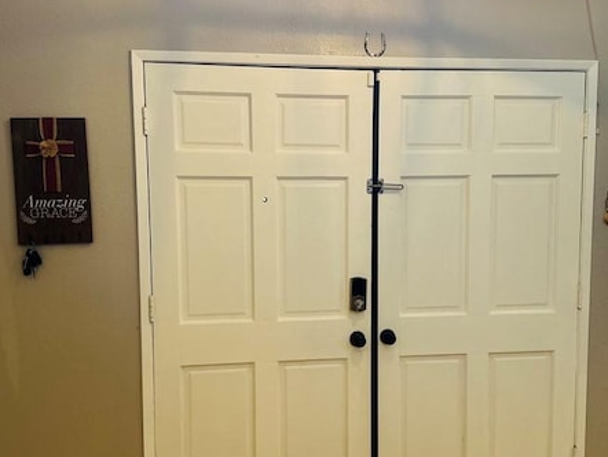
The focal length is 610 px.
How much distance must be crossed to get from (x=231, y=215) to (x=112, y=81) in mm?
678

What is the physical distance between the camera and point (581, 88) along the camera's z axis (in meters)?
2.57

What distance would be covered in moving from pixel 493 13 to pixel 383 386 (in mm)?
1609

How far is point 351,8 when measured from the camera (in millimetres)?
2448

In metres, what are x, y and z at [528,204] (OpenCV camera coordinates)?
(0.96, -0.10, 2.58)

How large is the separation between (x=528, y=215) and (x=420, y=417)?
0.98 m

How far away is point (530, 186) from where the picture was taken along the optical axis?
2.58 meters

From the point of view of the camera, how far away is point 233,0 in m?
2.38

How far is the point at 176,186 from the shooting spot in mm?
2398

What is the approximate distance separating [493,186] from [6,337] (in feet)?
6.71

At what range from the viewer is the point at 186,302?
244 cm

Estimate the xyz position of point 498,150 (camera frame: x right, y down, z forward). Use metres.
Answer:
(0.81, -0.32, 2.55)

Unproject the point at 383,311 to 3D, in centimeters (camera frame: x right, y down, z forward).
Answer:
(33, 35, 254)

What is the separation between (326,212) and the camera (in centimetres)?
249

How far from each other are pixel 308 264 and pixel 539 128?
1.13 m

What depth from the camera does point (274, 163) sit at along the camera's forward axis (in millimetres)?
2439

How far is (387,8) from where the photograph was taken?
246cm

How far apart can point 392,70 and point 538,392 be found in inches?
60.1
